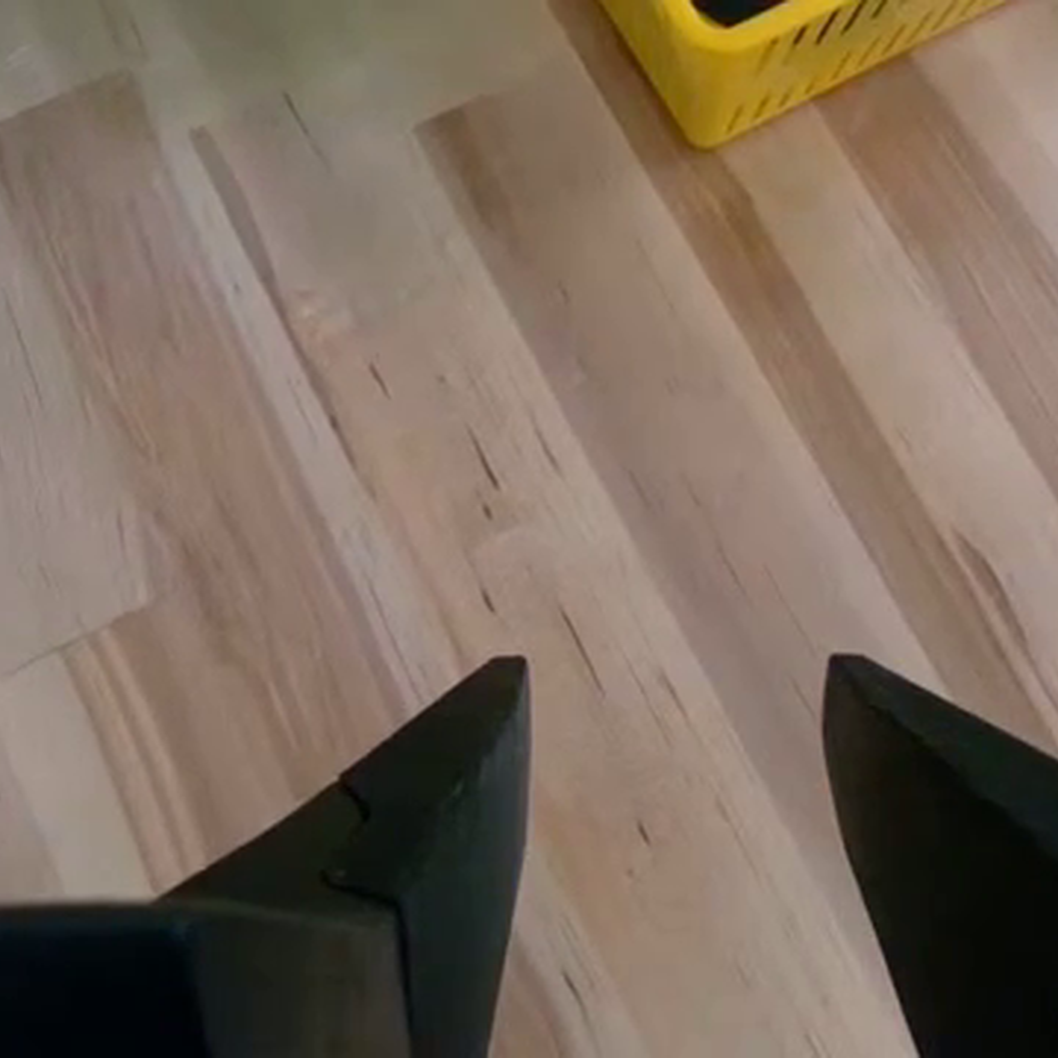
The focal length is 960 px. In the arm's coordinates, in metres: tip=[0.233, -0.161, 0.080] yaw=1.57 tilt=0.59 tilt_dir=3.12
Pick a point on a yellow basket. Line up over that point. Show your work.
Yellow basket: pixel (730, 72)
Going straight down, the gripper lands at: (649, 721)
Offset right in the image ≈ 0.014 m
Offset up in the image ≈ 0.117 m
Image right, in the arm's axes = (cos(yaw), sin(yaw)) = (cos(1.57), sin(1.57)) = (0.001, 1.000)
Image up, in the arm's axes = (-sin(yaw), cos(yaw)) = (-1.000, 0.001)
Move = offset right · image right + offset up · image up = 0.014 · (0.001, 1.000) + 0.117 · (-1.000, 0.001) = (-0.117, 0.014) m
Target = tip + move = (0.233, -0.161) + (-0.117, 0.014) = (0.116, -0.147) m
Distance to move = √((-0.117)² + 0.014²) = 0.118 m
Lined up before the move (within 0.02 m)? 0.118 ≥ 0.02, so no
